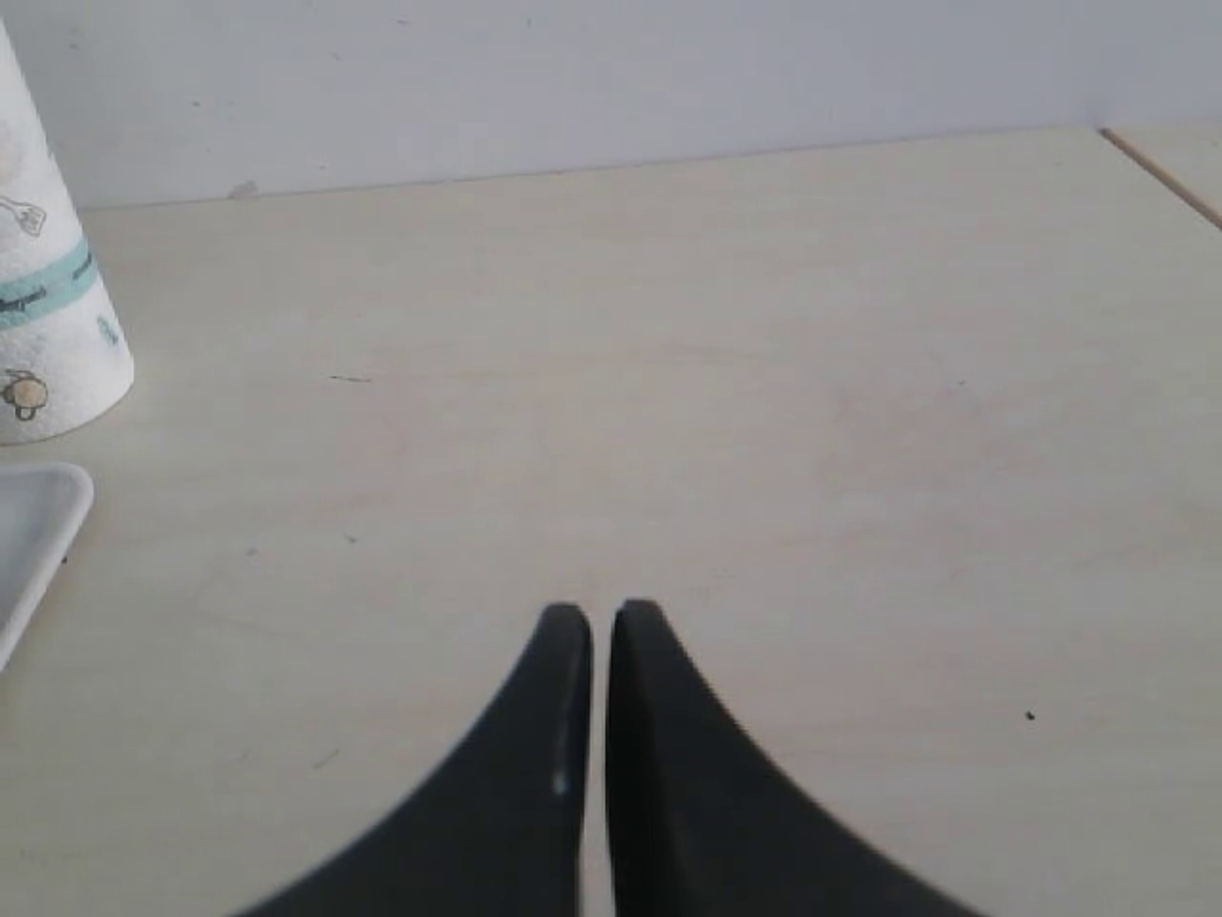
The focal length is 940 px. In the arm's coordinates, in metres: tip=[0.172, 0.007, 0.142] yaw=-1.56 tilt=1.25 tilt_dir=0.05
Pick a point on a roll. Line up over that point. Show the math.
Roll: pixel (48, 316)
Spot straight below the gripper: below the picture
Offset right in the picture ≈ -0.258 m
Offset up in the picture ≈ 0.284 m
Picture right, in the arm's axes = (cos(yaw), sin(yaw)) = (cos(-1.56), sin(-1.56)) = (0.011, -1.000)
Picture up, in the arm's axes = (-sin(yaw), cos(yaw)) = (1.000, 0.011)
Move = offset right × picture right + offset up × picture up = -0.258 × (0.011, -1.000) + 0.284 × (1.000, 0.011) = (0.281, 0.261) m
Goal = tip + move = (0.172, 0.007) + (0.281, 0.261) = (0.453, 0.268) m
Distance to move = √(0.281² + 0.261²) = 0.384 m
Lined up to begin with (within 0.02 m)? 0.384 ≥ 0.02, so no
